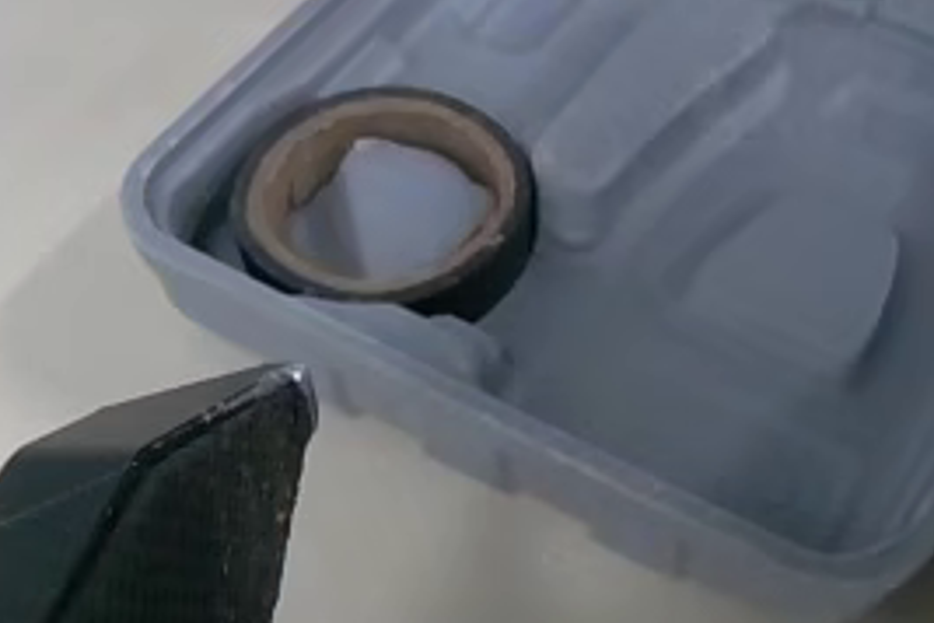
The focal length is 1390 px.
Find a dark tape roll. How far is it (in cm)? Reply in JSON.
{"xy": [285, 169], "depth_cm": 20.2}
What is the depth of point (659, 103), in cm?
21.9
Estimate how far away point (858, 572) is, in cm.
16.2
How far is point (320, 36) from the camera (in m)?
0.214
